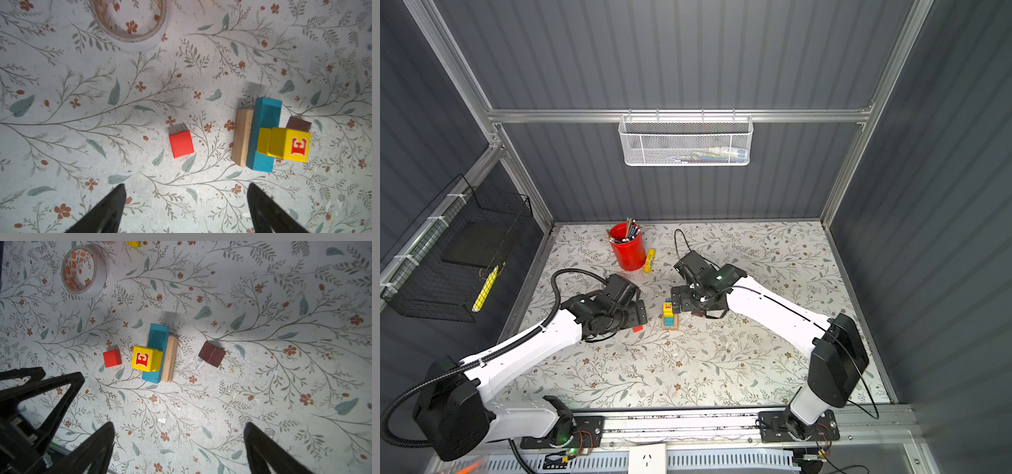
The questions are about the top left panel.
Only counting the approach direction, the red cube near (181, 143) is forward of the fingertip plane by 85 millimeters.
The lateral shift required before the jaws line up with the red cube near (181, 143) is 4 millimeters to the left.
